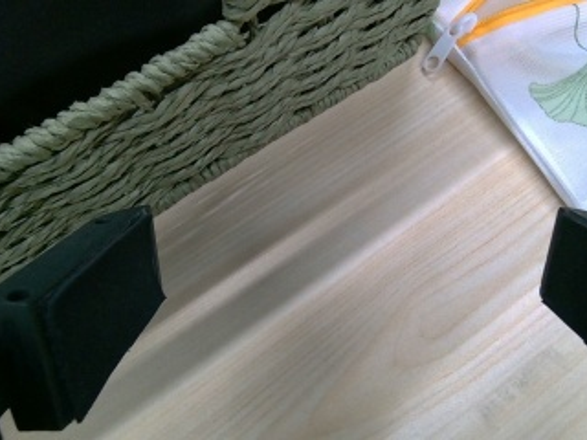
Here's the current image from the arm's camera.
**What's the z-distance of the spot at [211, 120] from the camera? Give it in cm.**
12.5 centimetres

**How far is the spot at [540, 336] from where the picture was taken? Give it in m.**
0.140 metres

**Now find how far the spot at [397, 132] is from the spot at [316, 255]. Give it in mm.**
62 millimetres

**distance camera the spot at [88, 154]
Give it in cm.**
10.4 centimetres

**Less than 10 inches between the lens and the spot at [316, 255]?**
Yes

